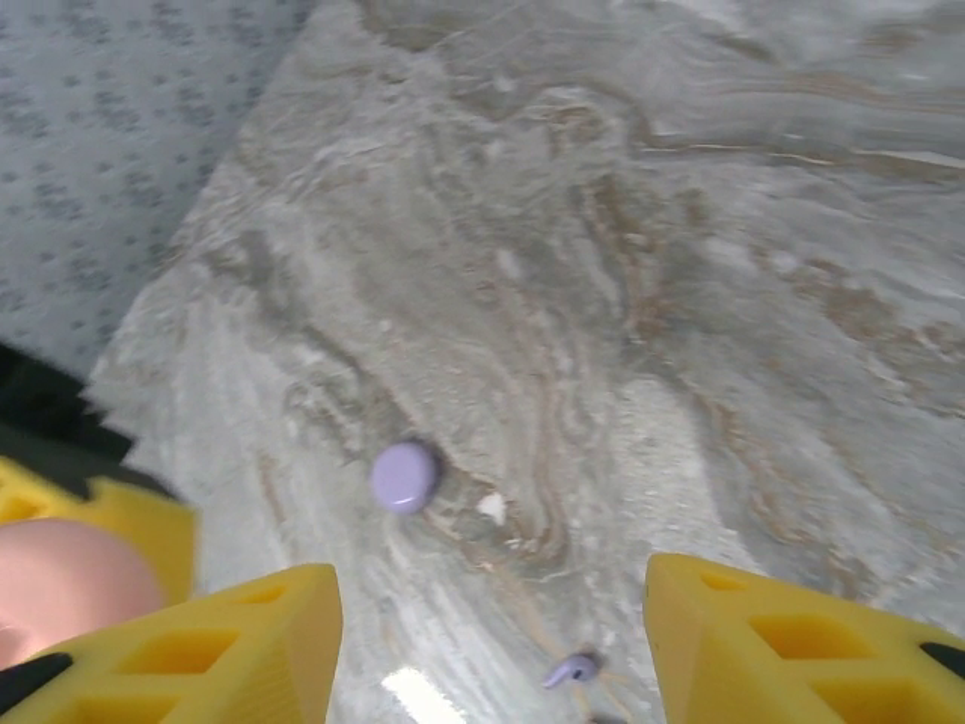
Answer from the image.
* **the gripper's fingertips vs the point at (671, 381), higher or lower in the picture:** lower
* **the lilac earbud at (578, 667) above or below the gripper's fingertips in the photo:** below
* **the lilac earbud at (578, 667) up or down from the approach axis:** down
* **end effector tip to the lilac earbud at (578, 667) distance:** 27 centimetres
